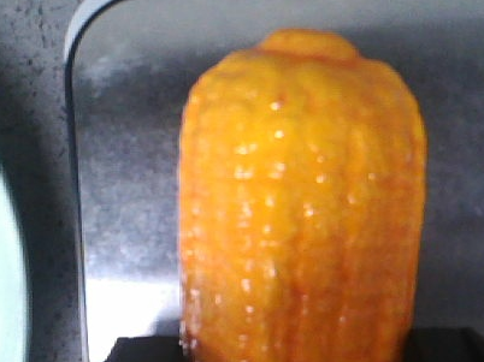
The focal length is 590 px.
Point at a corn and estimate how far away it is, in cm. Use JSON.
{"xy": [304, 140], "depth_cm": 9.4}
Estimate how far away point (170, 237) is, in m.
0.15
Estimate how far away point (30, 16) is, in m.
0.17
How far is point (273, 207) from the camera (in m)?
0.10
